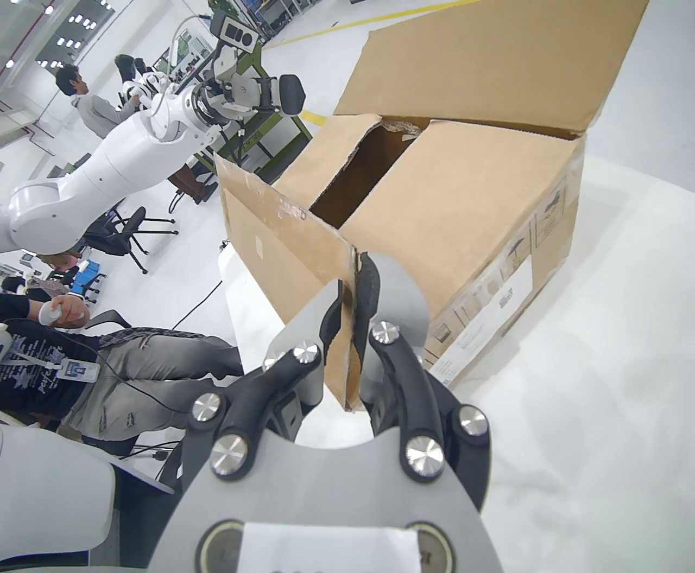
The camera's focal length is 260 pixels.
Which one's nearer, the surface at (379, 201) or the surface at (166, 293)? the surface at (379, 201)
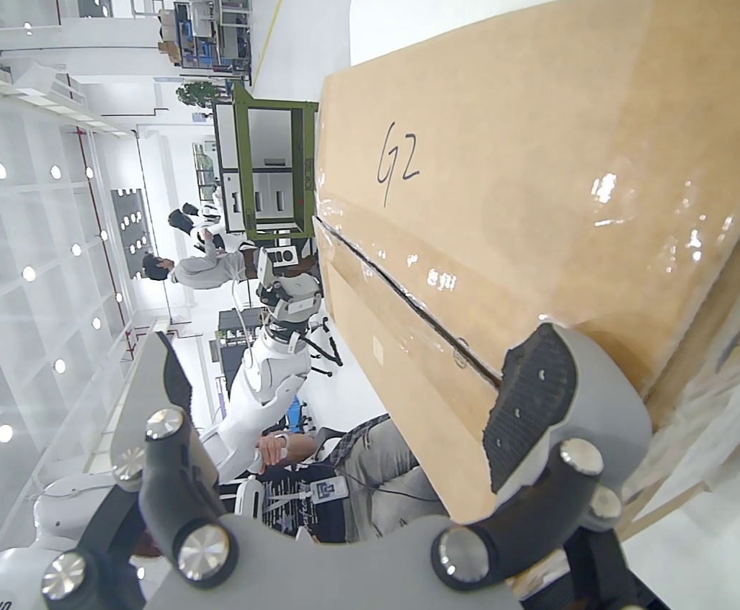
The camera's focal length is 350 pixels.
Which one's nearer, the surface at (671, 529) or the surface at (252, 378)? the surface at (671, 529)
